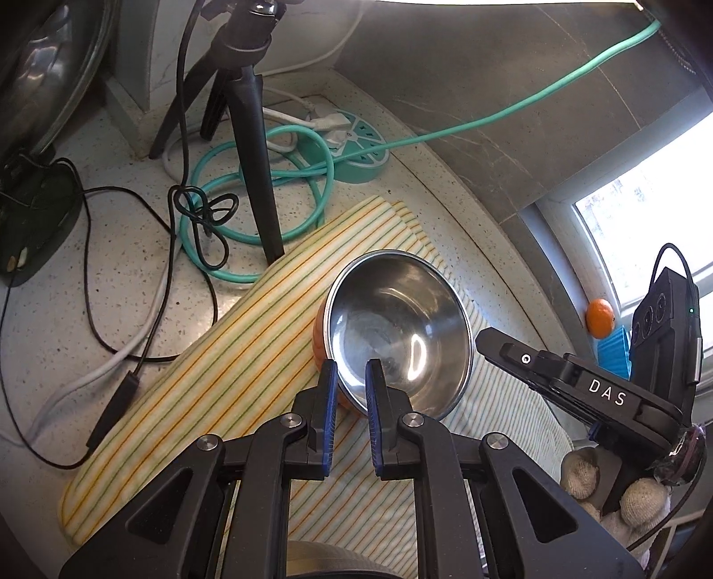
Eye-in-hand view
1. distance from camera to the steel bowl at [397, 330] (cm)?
I'd say 17.9 cm.
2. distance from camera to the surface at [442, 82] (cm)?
I'd say 26.6 cm.
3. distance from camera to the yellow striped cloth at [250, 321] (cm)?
I'd say 17.0 cm.
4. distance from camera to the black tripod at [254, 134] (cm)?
I'd say 13.3 cm.
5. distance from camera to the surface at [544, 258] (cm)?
I'd say 34.4 cm.
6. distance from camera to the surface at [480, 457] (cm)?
I'd say 6.3 cm.
